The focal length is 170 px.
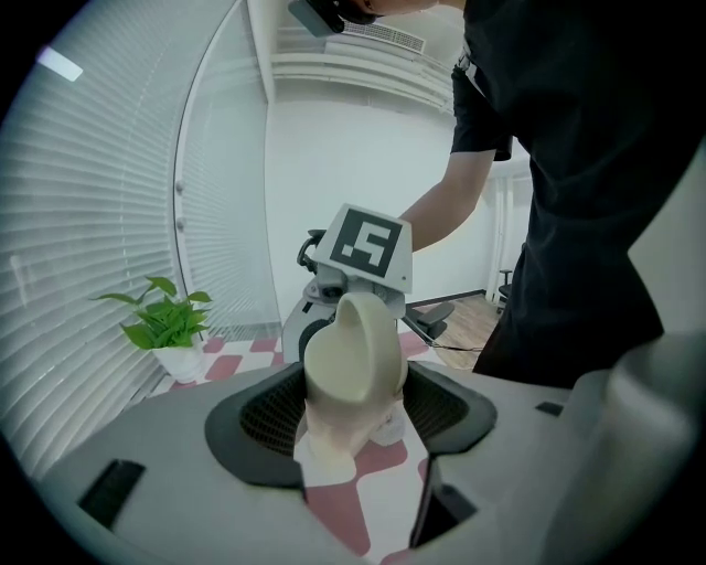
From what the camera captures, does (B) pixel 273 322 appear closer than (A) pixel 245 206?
No

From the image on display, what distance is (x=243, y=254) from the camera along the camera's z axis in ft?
2.777

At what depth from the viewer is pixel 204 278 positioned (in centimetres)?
47.0

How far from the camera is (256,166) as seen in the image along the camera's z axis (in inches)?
40.19

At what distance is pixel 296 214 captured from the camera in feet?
4.689

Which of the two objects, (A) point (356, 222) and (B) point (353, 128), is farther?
(B) point (353, 128)

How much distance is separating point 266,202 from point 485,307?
3060 mm

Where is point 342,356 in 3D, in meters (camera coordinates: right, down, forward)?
(-0.007, 0.045, 0.093)

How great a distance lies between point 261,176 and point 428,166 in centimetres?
183.6

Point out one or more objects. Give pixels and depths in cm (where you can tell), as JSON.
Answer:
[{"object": "container", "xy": [353, 359], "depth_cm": 9.1}, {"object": "potted plant", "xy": [161, 320]}]

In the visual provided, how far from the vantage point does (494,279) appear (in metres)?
2.146

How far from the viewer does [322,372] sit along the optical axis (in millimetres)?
92

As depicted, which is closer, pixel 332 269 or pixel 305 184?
pixel 332 269

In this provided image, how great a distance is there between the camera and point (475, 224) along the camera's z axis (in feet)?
6.695

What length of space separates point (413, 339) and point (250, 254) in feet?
3.451

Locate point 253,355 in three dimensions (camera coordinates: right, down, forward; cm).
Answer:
(-23.0, 16.9, 32.8)

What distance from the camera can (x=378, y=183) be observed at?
1592 mm

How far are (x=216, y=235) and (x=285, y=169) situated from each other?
1.113 metres
